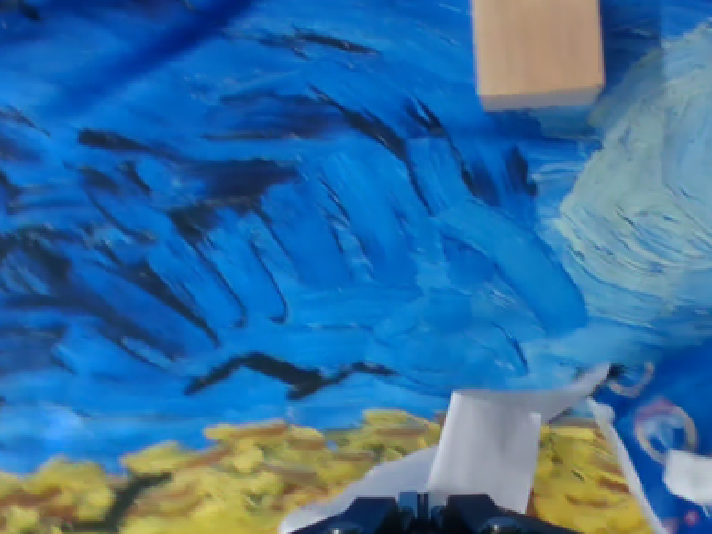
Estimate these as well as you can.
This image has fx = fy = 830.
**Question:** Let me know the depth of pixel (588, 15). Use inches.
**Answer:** Somewhere near 15.0in.

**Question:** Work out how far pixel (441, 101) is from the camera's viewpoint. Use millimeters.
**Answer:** It's roughly 448mm from the lens.

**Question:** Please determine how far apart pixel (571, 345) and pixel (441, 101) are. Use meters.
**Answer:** They're about 0.151m apart.

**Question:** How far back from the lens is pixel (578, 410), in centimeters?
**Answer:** Maybe 44.7cm.

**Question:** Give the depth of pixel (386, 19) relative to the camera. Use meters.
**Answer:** Roughly 0.448m from the viewpoint.

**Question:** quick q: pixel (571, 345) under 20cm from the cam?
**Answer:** no

